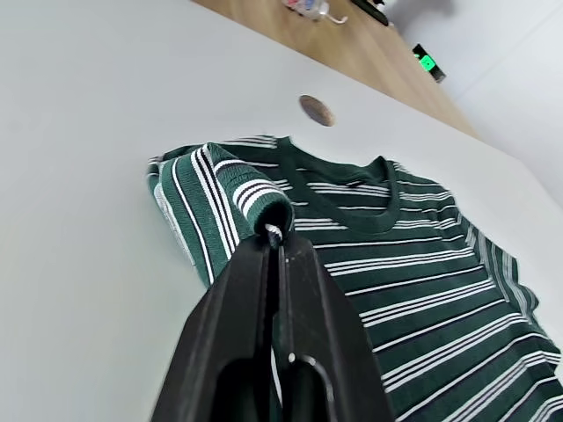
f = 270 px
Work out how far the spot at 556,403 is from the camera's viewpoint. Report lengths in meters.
Around 0.224 m
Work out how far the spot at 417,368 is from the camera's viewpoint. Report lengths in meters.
Around 0.178 m
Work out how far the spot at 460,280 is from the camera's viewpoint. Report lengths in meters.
Around 0.249 m
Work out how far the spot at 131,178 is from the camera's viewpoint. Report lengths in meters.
Around 0.157 m
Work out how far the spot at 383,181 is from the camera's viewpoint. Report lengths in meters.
Around 0.279 m
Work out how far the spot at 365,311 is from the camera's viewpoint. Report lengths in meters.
Around 0.176 m
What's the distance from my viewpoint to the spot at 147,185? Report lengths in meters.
Around 0.160 m
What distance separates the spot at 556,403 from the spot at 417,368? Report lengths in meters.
Around 0.168 m
